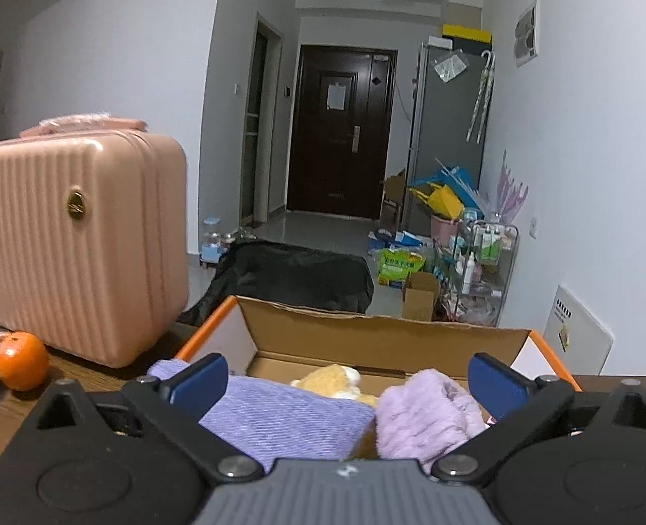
d_depth(the spot at pixel (337,248), the spot at pixel (554,147)) ... 2.15 metres
d_depth(the spot at pixel (259,66), the spot at pixel (284,263)) ... 2.27 metres
d_depth(the spot at pixel (486,20), the spot at pixel (211,422)) ... 2.31 metres
the spot at pixel (211,422) distance from the spot at pixel (482,388) ... 0.16 metres
Distance (the spot at pixel (486,20), the spot at pixel (284,263)) ... 2.89 metres
